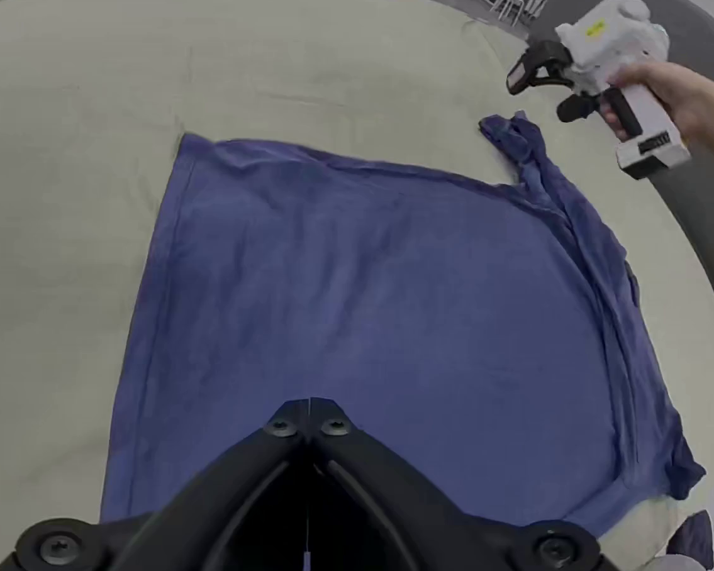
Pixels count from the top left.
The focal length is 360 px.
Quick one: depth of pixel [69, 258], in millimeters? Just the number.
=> 188
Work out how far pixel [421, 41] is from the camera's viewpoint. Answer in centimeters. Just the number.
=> 60.0
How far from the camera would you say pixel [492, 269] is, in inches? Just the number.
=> 12.4
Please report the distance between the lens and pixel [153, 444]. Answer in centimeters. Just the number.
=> 16.2
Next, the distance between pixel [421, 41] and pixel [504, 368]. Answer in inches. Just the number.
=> 25.2
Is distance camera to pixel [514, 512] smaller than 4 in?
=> no
